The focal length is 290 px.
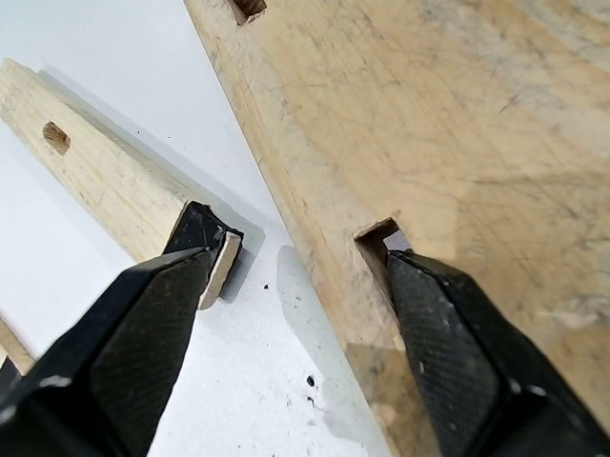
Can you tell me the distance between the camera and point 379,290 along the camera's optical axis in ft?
0.31

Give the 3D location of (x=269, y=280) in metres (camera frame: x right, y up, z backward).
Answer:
(-0.018, -0.017, -0.135)

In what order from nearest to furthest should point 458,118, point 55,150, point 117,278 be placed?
point 117,278 < point 458,118 < point 55,150

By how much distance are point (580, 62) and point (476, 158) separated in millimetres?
45

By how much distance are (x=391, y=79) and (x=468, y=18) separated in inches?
1.26

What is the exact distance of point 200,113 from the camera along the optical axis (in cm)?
15.7

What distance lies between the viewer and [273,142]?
0.11m

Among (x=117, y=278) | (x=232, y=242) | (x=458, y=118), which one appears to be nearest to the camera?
(x=117, y=278)

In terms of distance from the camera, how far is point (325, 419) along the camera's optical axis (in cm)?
11.8

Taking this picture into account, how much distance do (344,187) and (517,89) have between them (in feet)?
0.21

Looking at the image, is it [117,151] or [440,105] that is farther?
[117,151]

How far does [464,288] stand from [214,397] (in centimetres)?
12.0

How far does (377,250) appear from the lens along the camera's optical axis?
0.339 ft

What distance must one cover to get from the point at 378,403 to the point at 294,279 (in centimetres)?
6.1

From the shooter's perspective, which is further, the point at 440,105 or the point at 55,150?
the point at 55,150

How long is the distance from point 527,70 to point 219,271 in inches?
5.30

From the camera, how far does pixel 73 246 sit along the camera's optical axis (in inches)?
6.77

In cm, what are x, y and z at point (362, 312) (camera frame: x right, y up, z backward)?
(1.9, -2.3, -9.6)

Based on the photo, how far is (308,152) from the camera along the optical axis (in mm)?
109

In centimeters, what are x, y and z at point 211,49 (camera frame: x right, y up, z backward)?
(-4.6, 9.3, -13.8)

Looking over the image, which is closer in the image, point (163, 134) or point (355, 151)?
point (355, 151)

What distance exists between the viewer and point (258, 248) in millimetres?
139

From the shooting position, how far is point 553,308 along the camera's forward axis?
8.2 cm
